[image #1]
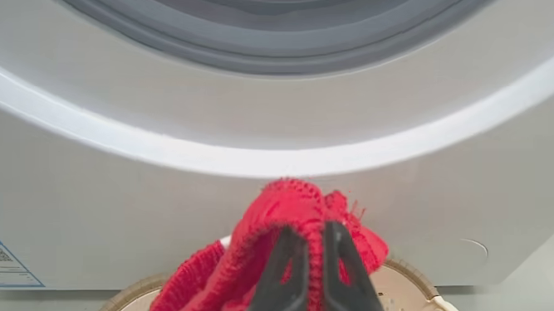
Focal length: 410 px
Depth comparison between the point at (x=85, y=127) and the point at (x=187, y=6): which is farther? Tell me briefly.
That's the point at (x=85, y=127).

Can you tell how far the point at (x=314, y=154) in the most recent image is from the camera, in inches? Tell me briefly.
Roughly 11.1 inches from the viewpoint.

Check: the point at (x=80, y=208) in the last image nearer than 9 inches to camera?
No.

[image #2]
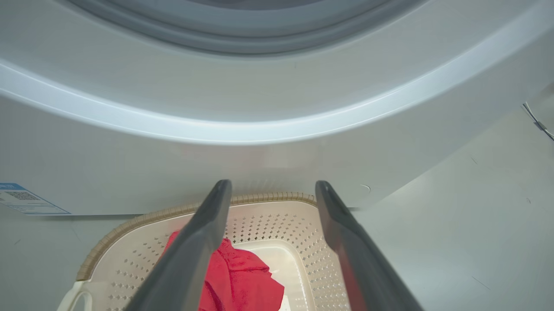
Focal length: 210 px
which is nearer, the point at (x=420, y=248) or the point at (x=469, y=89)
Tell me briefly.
The point at (x=469, y=89) is nearer.

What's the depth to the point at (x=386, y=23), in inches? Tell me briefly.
The depth is 5.5 inches.

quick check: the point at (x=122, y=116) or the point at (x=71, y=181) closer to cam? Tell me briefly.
The closer one is the point at (x=122, y=116).

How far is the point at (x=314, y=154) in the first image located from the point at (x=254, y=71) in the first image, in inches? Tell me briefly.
Around 2.9 inches, point to point.

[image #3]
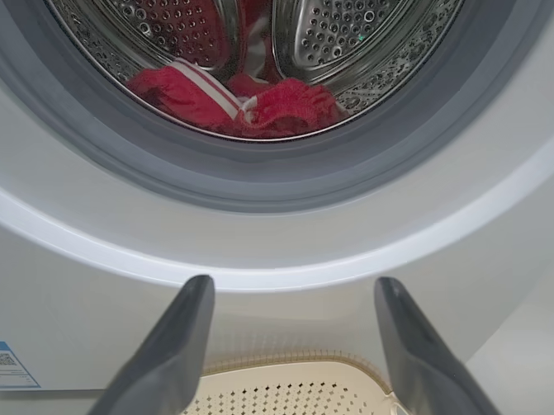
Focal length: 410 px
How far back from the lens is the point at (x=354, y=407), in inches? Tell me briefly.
15.2 inches from the camera.

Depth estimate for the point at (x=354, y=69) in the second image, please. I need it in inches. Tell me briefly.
I'd say 6.5 inches.

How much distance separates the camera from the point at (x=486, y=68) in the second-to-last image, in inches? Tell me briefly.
Estimated at 6.1 inches.

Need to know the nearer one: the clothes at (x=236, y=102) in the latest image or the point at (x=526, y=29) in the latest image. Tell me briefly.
I'd say the point at (x=526, y=29) in the latest image.

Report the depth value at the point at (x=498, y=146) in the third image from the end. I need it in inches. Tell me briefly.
10.3 inches or so.

